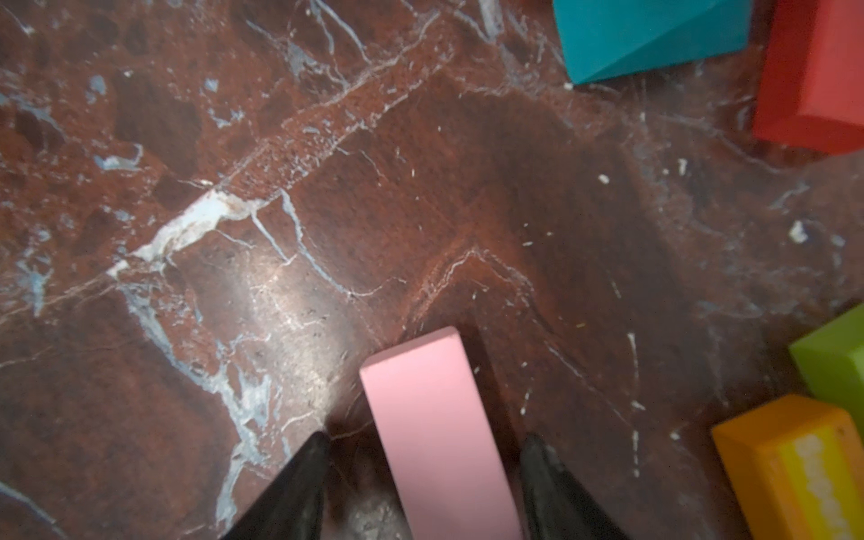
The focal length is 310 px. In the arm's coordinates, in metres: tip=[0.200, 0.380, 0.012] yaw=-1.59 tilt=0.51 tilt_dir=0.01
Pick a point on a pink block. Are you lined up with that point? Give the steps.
Pink block: at (421, 374)
Where the gripper would land: (417, 446)
Error right in the image ≈ 0.001 m
Error up in the image ≈ 0.024 m
Image right, in the arm's axes = (cos(yaw), sin(yaw)) = (cos(-1.59), sin(-1.59)) = (-0.019, -1.000)
Image up, in the arm's axes = (-sin(yaw), cos(yaw)) = (1.000, -0.019)
Move = error right * image right + error up * image up = 0.001 * (-0.019, -1.000) + 0.024 * (1.000, -0.019) = (0.024, -0.001) m
Goal = tip + move = (0.200, 0.380) + (0.024, -0.001) = (0.224, 0.379) m
Distance to move = sqrt(0.024^2 + (-0.001)^2) = 0.024 m
Lined up (within 0.02 m)? 0.024 >= 0.02, so no
